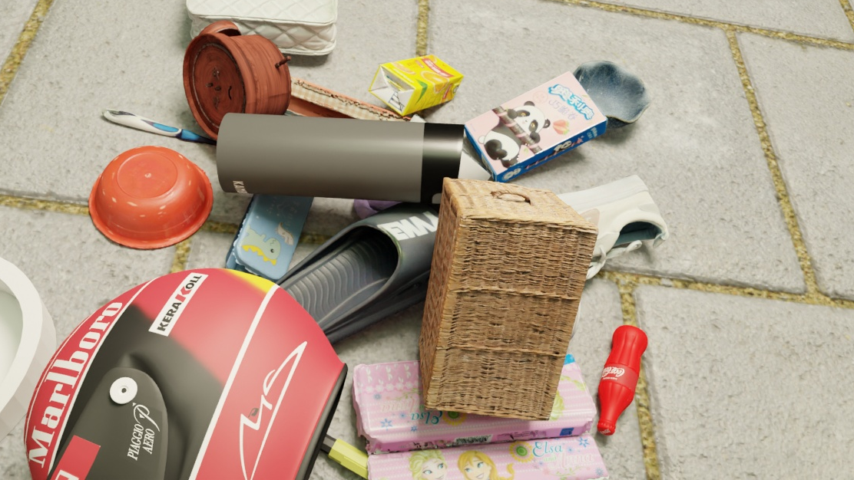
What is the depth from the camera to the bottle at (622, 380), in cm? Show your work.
Opposite edges: (633, 325), (605, 435)
True size parallel to the image plane ≈ 11.7 cm
Size in the image = √((633 - 605)² + (435 - 325)²) = 114 px
Focal length ≈ 700 px
Depth = focal length · true size / size in the image = 700 · 11.7 / 114 = 71.8 cm
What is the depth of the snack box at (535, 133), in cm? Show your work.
Opposite edges: (478, 155), (591, 99)
True size parallel to the image plane ≈ 15.7 cm
Size in the image = √((591 - 478)² + (155 - 99)²) = 126 px
Depth = focal length · true size / size in the image = 700 · 15.7 / 126 = 87.2 cm
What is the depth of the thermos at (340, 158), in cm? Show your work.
Opposite edges: (217, 151), (459, 164)
True size parallel to the image plane ≈ 24.8 cm
Size in the image = √((459 - 217)² + (164 - 151)²) = 242 px
Depth = focal length · true size / size in the image = 700 · 24.8 / 242 = 71.7 cm
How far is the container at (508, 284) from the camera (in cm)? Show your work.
Opposite edges: (523, 187), (488, 416)
True size parallel to the image plane ≈ 20.7 cm
Size in the image = √((523 - 488)² + (416 - 187)²) = 232 px
Depth = focal length · true size / size in the image = 700 · 20.7 / 232 = 62.5 cm
